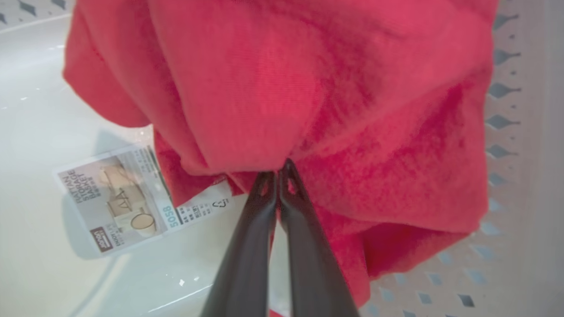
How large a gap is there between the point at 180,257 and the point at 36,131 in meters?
0.111

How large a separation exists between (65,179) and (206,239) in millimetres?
89

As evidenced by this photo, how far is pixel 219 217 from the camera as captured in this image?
0.155 meters

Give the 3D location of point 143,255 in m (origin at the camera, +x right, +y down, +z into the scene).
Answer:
(-0.090, 0.063, 0.147)

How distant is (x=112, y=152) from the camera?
131mm

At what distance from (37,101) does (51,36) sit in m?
0.036

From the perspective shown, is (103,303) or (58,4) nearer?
(58,4)

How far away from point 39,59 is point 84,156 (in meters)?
0.055

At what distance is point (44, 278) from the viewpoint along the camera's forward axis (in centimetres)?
13.1

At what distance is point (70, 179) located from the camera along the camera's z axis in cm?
12.8

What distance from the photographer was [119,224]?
0.459 ft

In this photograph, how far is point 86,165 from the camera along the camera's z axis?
129 millimetres

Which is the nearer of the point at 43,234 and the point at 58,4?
the point at 58,4

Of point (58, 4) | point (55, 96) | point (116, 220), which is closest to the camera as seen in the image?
point (58, 4)

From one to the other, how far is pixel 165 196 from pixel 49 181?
63 mm

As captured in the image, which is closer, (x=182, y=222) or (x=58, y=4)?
(x=58, y=4)

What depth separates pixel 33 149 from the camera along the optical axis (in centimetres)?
11.9

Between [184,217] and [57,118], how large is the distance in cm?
9.0

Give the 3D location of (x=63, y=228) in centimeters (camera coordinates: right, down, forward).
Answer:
(-12.9, 4.1, 13.1)

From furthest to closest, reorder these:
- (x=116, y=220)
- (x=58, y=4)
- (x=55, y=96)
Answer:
1. (x=116, y=220)
2. (x=55, y=96)
3. (x=58, y=4)

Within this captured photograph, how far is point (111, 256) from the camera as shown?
0.465ft

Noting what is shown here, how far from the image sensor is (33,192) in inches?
4.84

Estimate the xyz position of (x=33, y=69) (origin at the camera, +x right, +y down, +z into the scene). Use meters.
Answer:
(-0.130, -0.046, 0.111)
